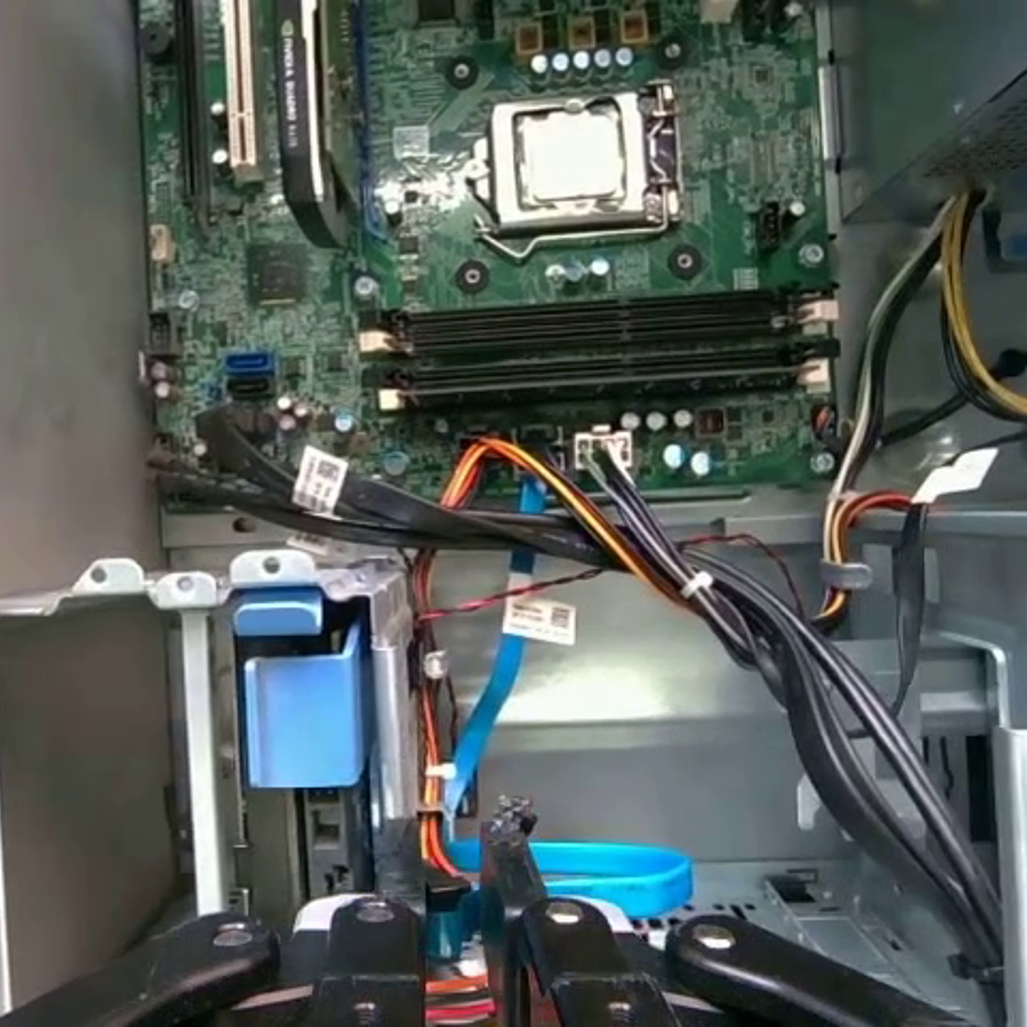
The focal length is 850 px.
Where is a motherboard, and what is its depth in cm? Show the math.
Pixel: (448, 223)
Edge pixels: (150, 247), (829, 247)
Size in the image = 829 - 150 = 679 px
Actual size ≈ 24.1 cm
Distance from the camera = focal length · actual size / size in the image = 850 · 24.1 / 679 = 30.2 cm
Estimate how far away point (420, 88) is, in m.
0.306
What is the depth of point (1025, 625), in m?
0.198
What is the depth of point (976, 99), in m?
0.219
